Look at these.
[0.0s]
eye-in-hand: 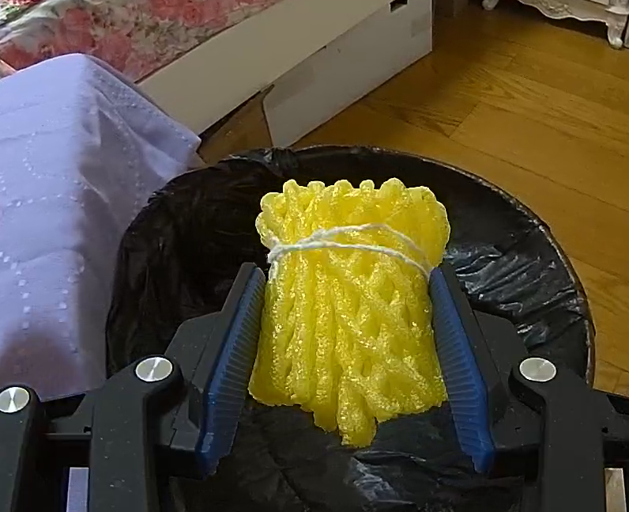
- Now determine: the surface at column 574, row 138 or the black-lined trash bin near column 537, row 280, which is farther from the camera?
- the surface at column 574, row 138
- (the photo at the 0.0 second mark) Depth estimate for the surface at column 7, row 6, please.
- 20.3 inches
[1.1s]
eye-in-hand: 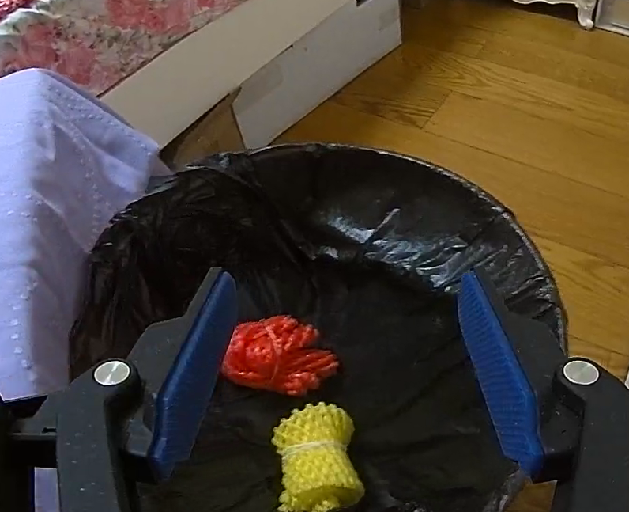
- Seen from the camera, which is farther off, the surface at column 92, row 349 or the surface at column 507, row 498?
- the surface at column 92, row 349
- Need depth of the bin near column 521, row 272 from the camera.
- 9.9 inches
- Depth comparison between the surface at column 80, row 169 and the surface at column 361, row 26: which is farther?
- the surface at column 361, row 26
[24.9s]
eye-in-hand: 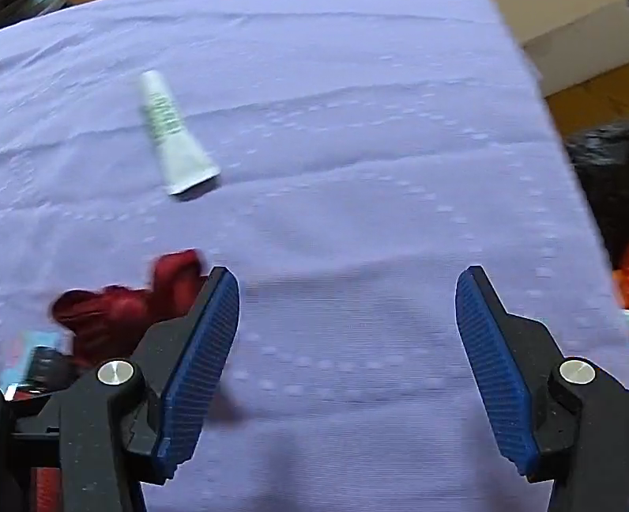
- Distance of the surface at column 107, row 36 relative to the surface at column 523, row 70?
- 12.1 inches
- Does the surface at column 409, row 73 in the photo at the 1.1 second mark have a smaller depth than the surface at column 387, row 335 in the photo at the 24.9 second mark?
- no
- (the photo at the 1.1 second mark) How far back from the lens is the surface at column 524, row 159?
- 40.8 inches
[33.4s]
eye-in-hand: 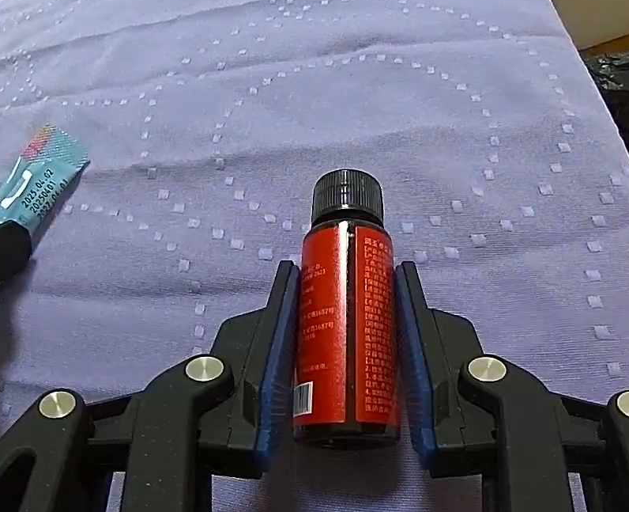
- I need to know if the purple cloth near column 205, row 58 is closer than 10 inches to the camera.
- yes
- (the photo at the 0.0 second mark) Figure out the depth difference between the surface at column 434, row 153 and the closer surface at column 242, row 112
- 5.8 inches
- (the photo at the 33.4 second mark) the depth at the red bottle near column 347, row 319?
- 4.2 inches
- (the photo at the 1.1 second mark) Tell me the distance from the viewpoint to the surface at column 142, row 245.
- 12.0 inches
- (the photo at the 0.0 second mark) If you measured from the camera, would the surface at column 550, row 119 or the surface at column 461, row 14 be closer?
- the surface at column 550, row 119
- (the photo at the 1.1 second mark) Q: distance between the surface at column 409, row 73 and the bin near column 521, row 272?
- 46.3 inches
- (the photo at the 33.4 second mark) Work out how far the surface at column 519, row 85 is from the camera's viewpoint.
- 6.5 inches
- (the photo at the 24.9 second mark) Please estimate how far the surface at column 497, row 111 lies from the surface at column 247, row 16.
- 7.6 inches
